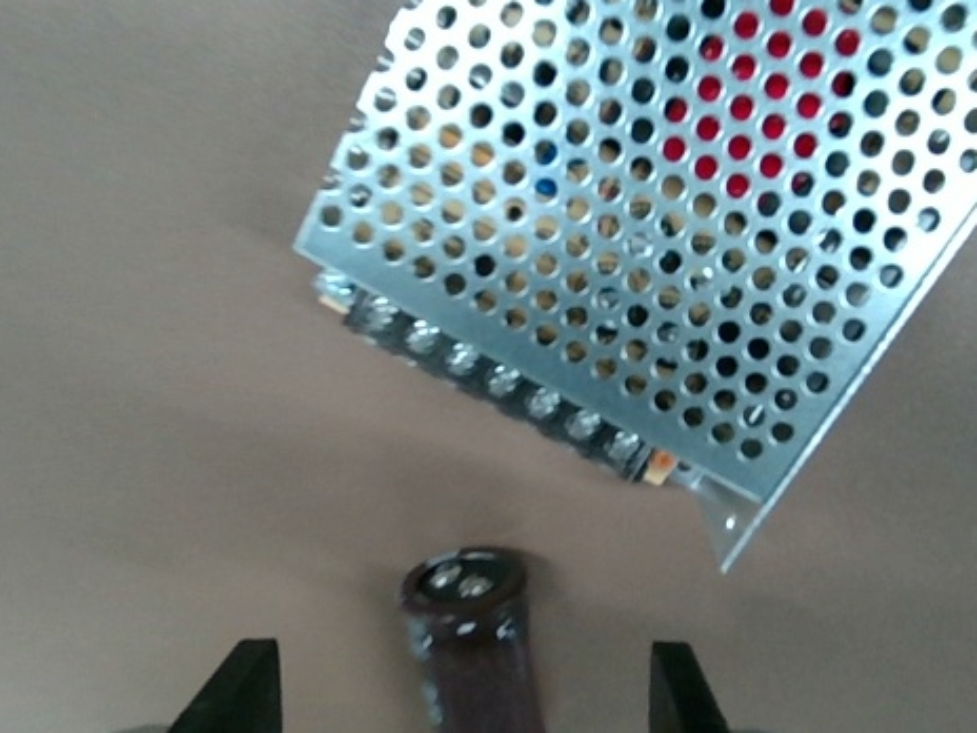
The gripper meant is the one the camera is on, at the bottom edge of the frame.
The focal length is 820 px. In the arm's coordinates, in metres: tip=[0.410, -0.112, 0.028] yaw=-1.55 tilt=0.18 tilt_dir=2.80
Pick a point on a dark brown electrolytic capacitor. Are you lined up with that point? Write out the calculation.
Dark brown electrolytic capacitor: pixel (483, 687)
Where the gripper would land: (472, 655)
Error right in the picture ≈ 0.002 m
Error up in the picture ≈ -0.009 m
Picture right, in the arm's axes = (cos(yaw), sin(yaw)) = (cos(-1.55), sin(-1.55)) = (0.021, -1.000)
Picture up, in the arm's axes = (-sin(yaw), cos(yaw)) = (1.000, 0.021)
Move = error right × picture right + error up × picture up = 0.002 × (0.021, -1.000) + (-0.009) × (1.000, 0.021) = (-0.009, -0.002) m
New position = tip + move = (0.410, -0.112) + (-0.009, -0.002) = (0.401, -0.114) m
Distance to move = √((-0.009)² + (-0.002)²) = 0.009 m
Lined up (within 0.02 m)? 0.009 < 0.02, so yes
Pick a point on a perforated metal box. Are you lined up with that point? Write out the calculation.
Perforated metal box: pixel (719, 173)
Where the gripper would land: (472, 655)
Error right in the picture ≈ 0.048 m
Error up in the picture ≈ 0.101 m
Picture right, in the arm's axes = (cos(yaw), sin(yaw)) = (cos(-1.55), sin(-1.55)) = (0.021, -1.000)
Picture up, in the arm's axes = (-sin(yaw), cos(yaw)) = (1.000, 0.021)
Move = error right × picture right + error up × picture up = 0.048 × (0.021, -1.000) + 0.101 × (1.000, 0.021) = (0.102, -0.046) m
New position = tip + move = (0.410, -0.112) + (0.102, -0.046) = (0.512, -0.158) m
Distance to move = √(0.102² + (-0.046)²) = 0.112 m
Lined up (within 0.02 m)? 0.112 ≥ 0.02, so no
